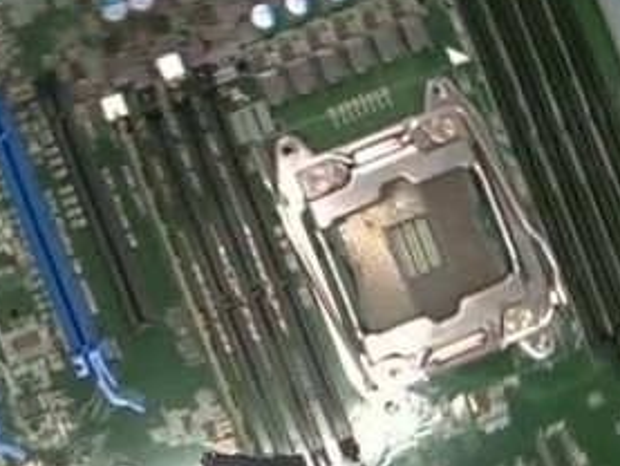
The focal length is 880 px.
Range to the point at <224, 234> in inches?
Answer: Maybe 11.9 in.
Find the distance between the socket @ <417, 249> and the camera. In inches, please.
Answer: The socket @ <417, 249> sits about 12.2 in away.
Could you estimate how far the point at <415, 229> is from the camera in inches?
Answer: Roughly 12.2 in from the viewpoint.
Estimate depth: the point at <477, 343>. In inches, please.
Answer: Roughly 12.3 in.
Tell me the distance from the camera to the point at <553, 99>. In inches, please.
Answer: The depth is 12.4 in.
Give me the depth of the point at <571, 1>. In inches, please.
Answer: Roughly 12.4 in.
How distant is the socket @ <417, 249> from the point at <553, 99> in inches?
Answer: Roughly 2.8 in.
